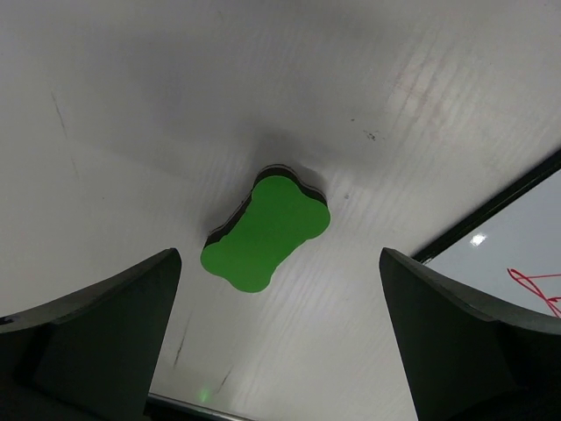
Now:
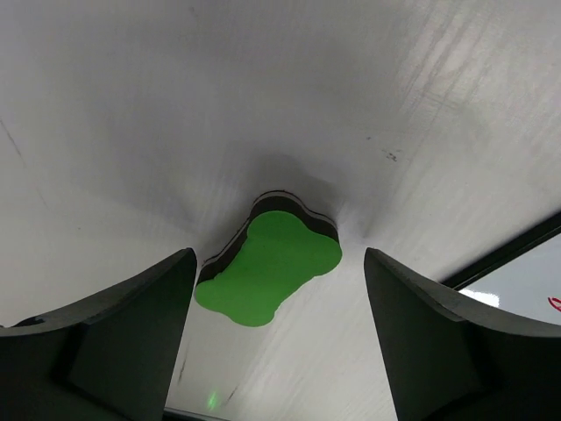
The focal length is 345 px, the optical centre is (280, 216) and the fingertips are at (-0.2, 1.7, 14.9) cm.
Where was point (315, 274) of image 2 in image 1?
[307, 237]
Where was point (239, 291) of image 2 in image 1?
[241, 254]
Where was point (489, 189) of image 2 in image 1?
[450, 166]
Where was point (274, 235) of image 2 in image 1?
[274, 198]
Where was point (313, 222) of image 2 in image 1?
[306, 190]
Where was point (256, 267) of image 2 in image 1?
[257, 230]
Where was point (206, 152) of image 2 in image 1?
[220, 130]
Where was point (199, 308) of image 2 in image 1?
[204, 272]
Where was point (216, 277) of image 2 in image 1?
[221, 240]
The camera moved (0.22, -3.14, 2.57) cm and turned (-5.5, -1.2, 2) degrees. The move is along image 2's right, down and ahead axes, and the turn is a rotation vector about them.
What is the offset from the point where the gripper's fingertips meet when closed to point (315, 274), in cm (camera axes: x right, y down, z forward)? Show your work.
Match in image 1: (307, 237)
Lens distortion: small
Corrected for the turn = (307, 237) rotated by (5.5, 1.2, -2) degrees = (314, 203)
Shift in y = 203 - 274 = -71 px
Pixels from centre = 203 - 216 = -13 px
Depth = (focal length * move down - pixels from centre * move ahead) / shift = (345 * (-3.14) - (-13) * 2.57) / (-71) = (-1083.3 - (-33.41)) / (-71) = -1049.89 / (-71) = 14.8 cm
Right of the camera = (x - centre x) * depth / focal length = (315 - 280) * 14.8 / 345 = 1.5 cm
Down from the camera = (y - centre y) * depth / focal length = (274 - 216) * 14.8 / 345 = 2.5 cm
Offset = (right, down, depth) - fingertips = (1.5, 2.5, 14.8) - (-0.2, 1.7, 14.9) = (1.7, 0.8, -0.1) cm
Between the fingers? yes
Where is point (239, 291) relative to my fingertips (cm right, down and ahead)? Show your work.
Match in image 1: (241, 254)
Lens distortion: small
Corrected for the turn = (241, 254) rotated by (5.5, 1.2, -2) degrees = (249, 222)
Shift in y = 222 - 291 = -69 px
Pixels from centre = 222 - 216 = 6 px
Depth = (focal length * move down - pixels from centre * move ahead) / shift = (345 * (-3.14) - 6 * 2.57) / (-69) = (-1083.3 - 15.42) / (-69) = -1098.72 / (-69) = 15.9 cm
Right of the camera = (x - centre x) * depth / focal length = (239 - 280) * 15.9 / 345 = -1.9 cm
Down from the camera = (y - centre y) * depth / focal length = (291 - 216) * 15.9 / 345 = 3.5 cm
Offset = (right, down, depth) - fingertips = (-1.9, 3.5, 15.9) - (-0.2, 1.7, 14.9) = (-1.7, 1.8, 1.0) cm
Between the fingers? no
